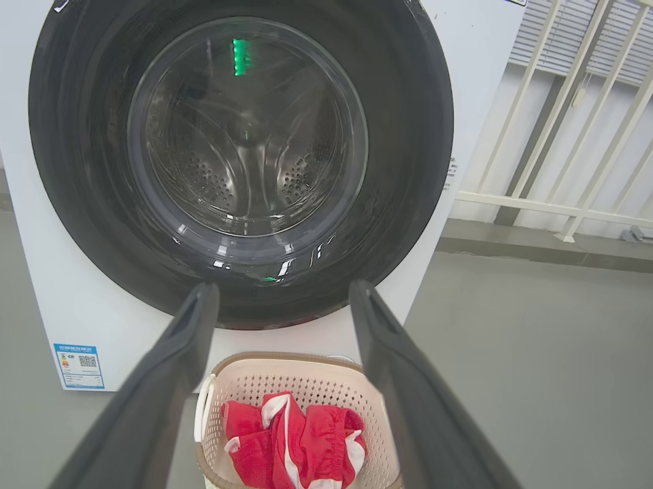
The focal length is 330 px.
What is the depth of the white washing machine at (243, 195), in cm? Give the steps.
Physical span ≈ 62.4 cm
Opposite edges: (11, 195), (454, 195)
Span in pixels = 454 - 11 = 443 px
Distance from the camera = focal length · physical span / span in pixels = 330 · 62.4 / 443 = 46.5 cm
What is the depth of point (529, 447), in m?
0.682
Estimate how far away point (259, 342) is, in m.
0.596
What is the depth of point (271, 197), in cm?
51.6
